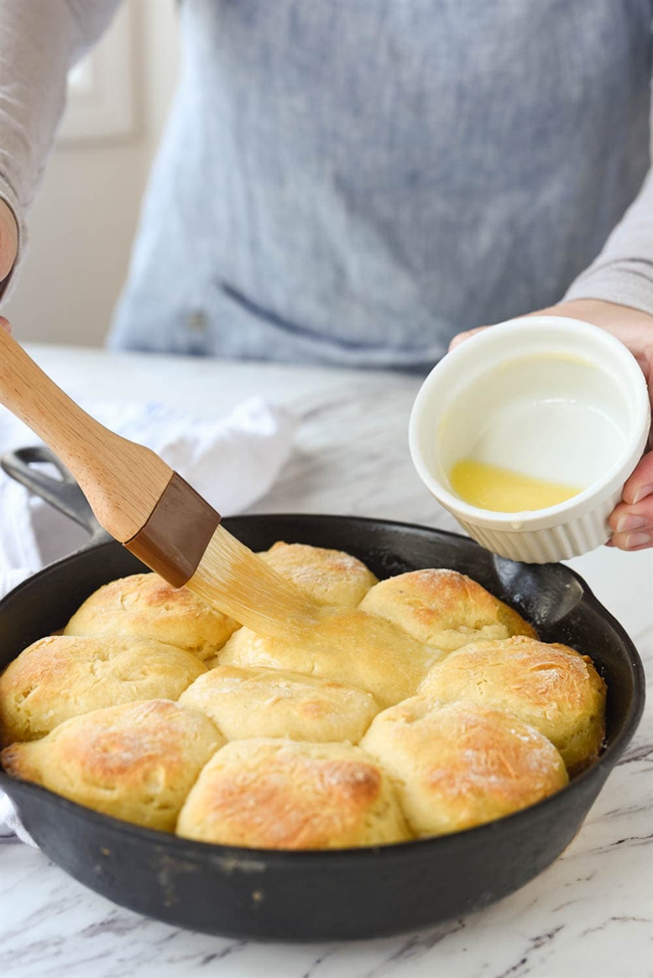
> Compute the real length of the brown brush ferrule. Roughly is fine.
38mm
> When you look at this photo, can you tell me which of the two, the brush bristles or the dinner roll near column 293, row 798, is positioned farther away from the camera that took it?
The brush bristles
